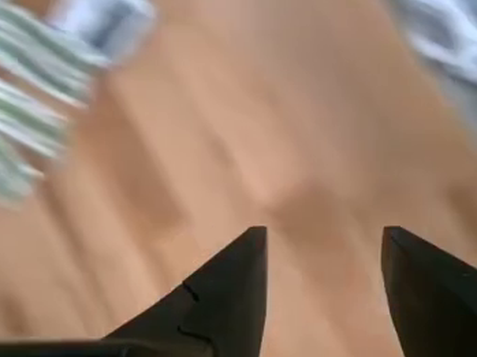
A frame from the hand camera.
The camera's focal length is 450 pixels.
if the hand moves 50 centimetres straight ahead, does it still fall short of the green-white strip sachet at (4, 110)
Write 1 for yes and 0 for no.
0
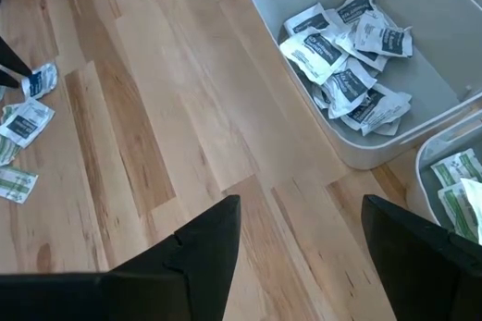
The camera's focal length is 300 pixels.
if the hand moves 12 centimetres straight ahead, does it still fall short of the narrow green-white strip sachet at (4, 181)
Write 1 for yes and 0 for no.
1
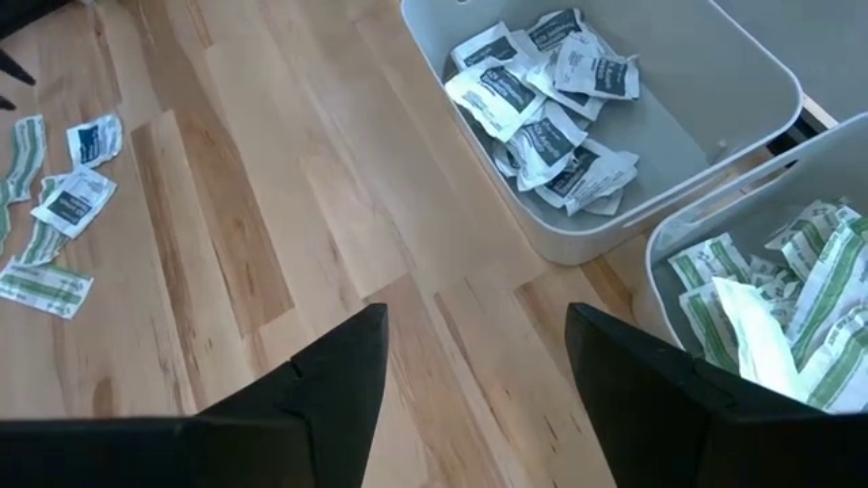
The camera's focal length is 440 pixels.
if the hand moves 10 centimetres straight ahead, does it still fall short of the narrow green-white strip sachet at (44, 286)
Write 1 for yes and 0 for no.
1
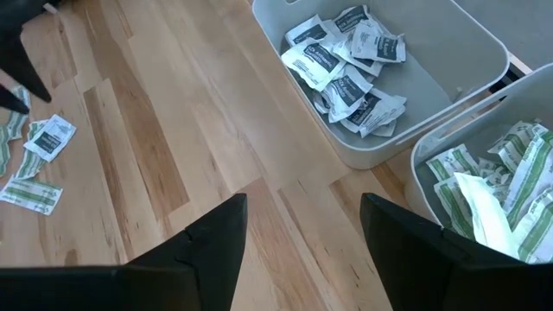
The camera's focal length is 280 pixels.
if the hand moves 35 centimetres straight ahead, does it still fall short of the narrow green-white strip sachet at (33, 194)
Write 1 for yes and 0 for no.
0
